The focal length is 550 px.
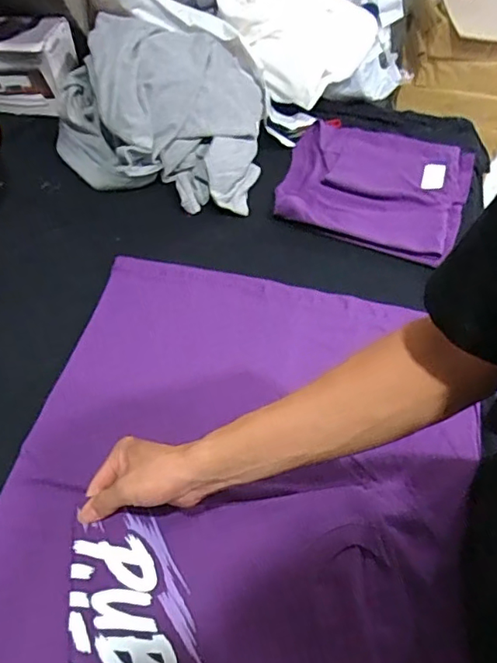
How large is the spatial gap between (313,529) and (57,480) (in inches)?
11.03

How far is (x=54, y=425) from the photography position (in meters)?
0.618

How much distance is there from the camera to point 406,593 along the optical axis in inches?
20.99

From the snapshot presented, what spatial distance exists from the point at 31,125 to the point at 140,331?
0.523m

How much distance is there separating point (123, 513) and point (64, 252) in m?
0.459

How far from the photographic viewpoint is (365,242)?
87.1cm

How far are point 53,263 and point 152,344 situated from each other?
0.783 ft

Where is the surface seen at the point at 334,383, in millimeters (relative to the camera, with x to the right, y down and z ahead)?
(78, 48, 497)

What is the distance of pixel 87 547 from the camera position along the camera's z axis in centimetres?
51.3

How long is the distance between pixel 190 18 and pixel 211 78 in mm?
188

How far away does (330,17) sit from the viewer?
1099 mm

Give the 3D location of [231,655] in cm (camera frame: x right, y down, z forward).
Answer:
(-1.5, 29.9, 48.7)

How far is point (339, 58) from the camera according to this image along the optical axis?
1.043m

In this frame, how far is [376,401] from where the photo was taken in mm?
479

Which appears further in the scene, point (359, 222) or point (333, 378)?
point (359, 222)

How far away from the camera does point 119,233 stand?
87.6 cm

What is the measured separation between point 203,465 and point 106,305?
0.321 m

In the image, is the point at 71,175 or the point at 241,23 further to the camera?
the point at 241,23

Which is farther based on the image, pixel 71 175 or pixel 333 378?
pixel 71 175

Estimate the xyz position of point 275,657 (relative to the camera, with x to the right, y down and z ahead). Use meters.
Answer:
(0.025, 0.303, 0.492)

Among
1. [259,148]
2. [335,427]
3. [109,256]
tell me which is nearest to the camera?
[335,427]

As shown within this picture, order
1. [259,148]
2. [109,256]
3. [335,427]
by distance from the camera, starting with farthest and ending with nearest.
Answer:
1. [259,148]
2. [109,256]
3. [335,427]

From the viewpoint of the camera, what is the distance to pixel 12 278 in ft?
2.642
